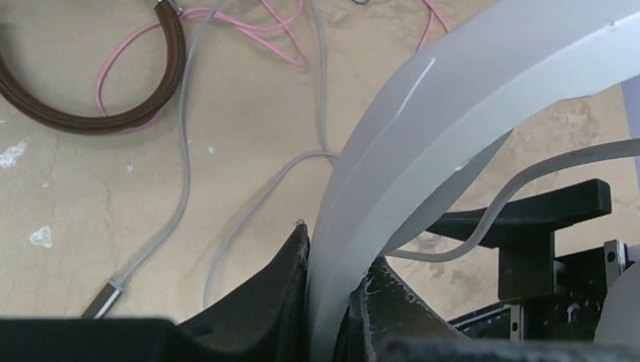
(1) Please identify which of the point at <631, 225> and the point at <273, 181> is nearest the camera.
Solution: Closer: the point at <273, 181>
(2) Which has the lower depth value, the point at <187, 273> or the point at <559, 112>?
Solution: The nearer one is the point at <187, 273>.
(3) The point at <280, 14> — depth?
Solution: The point at <280, 14> sits about 508 mm away.
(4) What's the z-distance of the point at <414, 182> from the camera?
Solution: The point at <414, 182> sits about 81 mm away.
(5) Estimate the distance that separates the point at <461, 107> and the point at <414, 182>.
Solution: Estimated: 15 mm.
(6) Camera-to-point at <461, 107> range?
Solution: Approximately 76 mm.
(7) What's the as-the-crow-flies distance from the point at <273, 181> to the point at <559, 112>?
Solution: Roughly 423 mm in a straight line.
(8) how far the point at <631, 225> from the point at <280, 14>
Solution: roughly 596 mm
